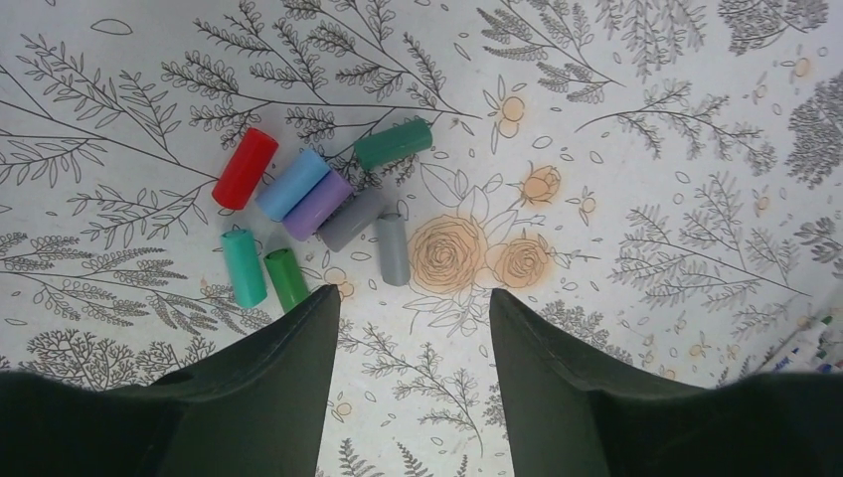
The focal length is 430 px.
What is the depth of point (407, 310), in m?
0.204
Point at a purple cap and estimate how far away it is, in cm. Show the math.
Position in the image: (332, 191)
Edge pixels: (290, 234), (344, 179)
Size in pixels = √((344 - 290)² + (234 - 179)²) = 77 px
Physical size ≈ 3.1 cm
Distance from the camera = focal length · physical size / size in pixels = 430 · 3.1 / 77 = 17.3 cm
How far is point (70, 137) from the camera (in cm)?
14.7
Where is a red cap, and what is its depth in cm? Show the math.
Position in the image: (233, 191)
Edge pixels: (223, 207), (265, 134)
Size in pixels = √((265 - 223)² + (207 - 134)²) = 84 px
Physical size ≈ 3.1 cm
Distance from the camera = focal length · physical size / size in pixels = 430 · 3.1 / 84 = 15.9 cm
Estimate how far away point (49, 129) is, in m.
0.145
